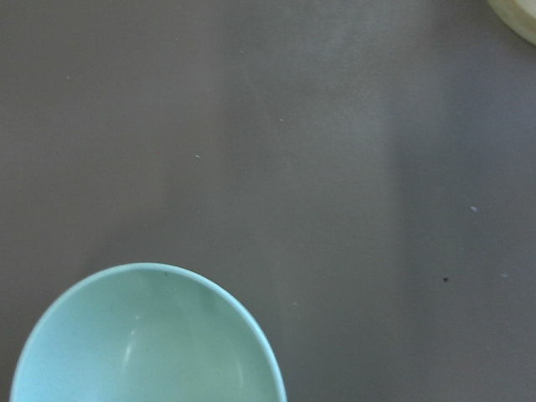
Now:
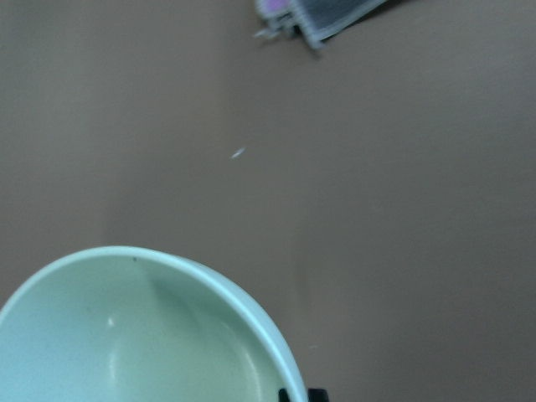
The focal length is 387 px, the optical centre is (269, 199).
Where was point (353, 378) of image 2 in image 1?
out of view
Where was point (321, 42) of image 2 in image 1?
out of view
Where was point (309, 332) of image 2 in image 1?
out of view
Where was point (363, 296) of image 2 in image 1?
out of view
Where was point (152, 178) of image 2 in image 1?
out of view
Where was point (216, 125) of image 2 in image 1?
out of view
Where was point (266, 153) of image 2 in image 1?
out of view
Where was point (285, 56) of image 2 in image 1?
out of view
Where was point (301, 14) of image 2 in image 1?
out of view
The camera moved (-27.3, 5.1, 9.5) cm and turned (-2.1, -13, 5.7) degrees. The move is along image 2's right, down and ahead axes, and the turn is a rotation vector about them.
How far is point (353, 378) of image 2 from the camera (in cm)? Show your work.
Same point in image 1: out of view, so can't triangulate
Depth by eye: about 21.3 cm
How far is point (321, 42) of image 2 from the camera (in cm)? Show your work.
Same point in image 1: out of view, so can't triangulate
Depth by eye: about 23.9 cm
